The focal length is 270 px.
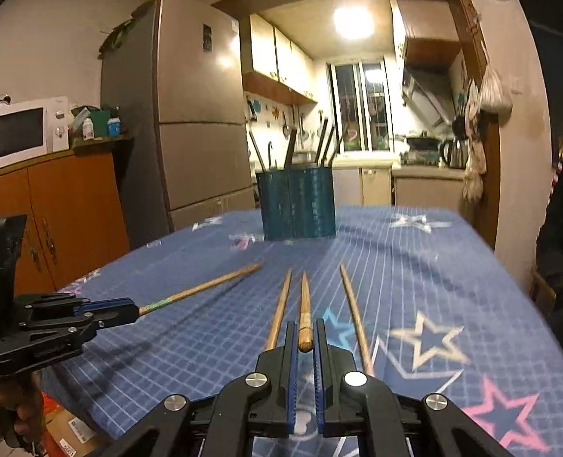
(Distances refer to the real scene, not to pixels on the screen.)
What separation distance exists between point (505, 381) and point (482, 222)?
141.4cm

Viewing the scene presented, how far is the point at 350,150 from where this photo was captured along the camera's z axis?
11.252 feet

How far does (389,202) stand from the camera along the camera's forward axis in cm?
282.1

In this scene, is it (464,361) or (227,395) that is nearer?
(227,395)

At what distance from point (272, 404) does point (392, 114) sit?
3.629 metres

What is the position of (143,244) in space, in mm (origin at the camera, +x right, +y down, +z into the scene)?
(-659, 61, 1136)

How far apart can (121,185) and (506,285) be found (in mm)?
1415

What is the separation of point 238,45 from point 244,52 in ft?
2.345

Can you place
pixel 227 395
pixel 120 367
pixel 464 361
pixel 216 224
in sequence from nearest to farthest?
pixel 227 395 → pixel 464 361 → pixel 120 367 → pixel 216 224

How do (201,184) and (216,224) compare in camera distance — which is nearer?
(216,224)

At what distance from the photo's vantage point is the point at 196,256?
0.496 meters

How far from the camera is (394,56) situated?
269.6cm

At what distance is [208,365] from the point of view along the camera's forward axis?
0.633 ft

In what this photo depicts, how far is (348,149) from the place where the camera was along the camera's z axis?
135.53 inches

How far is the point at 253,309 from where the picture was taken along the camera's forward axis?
0.907ft

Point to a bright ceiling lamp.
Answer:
(352, 21)

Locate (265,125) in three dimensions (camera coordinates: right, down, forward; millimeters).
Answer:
(-192, -1156, 2820)

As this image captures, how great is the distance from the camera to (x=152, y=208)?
1.023 meters
